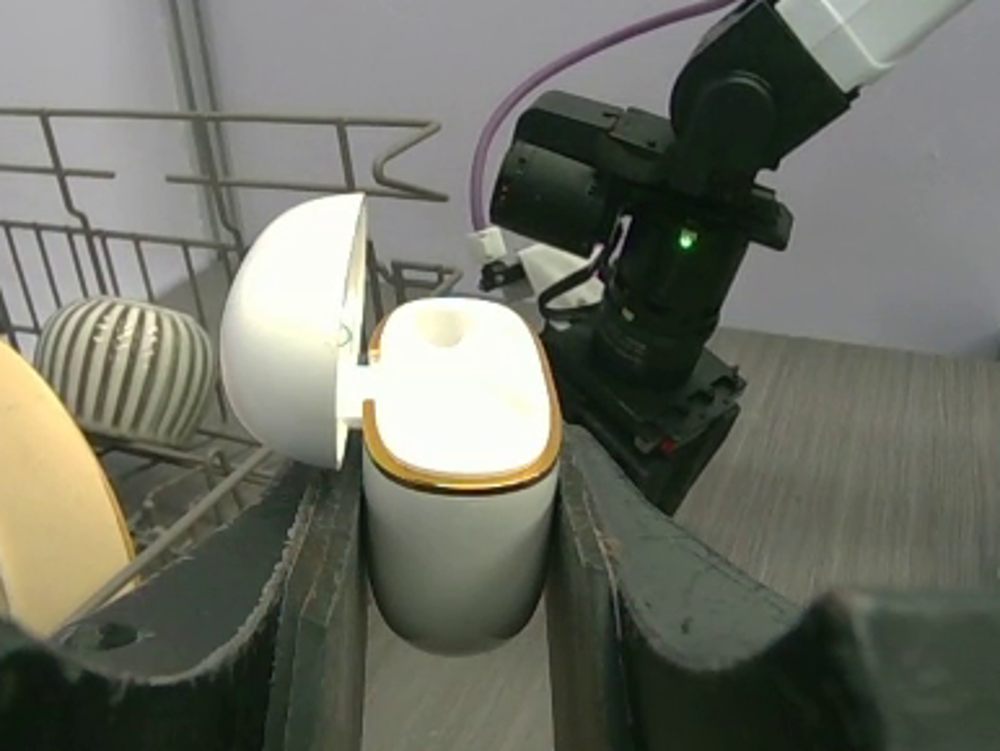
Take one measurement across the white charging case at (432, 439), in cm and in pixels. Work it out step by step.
Physical span ≈ 5.4 cm
Opposite edges: (275, 223), (540, 587)
Span in pixels = sqrt((540 - 275)^2 + (587 - 223)^2) = 450 px
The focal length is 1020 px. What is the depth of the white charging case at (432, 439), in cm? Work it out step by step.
Depth = focal length * physical span / span in pixels = 1020 * 5.4 / 450 = 12.2 cm
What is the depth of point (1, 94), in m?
0.787
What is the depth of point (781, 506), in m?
0.593
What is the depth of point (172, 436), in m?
0.561
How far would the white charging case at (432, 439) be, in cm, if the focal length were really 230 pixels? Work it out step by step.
Depth = focal length * physical span / span in pixels = 230 * 5.4 / 450 = 2.8 cm
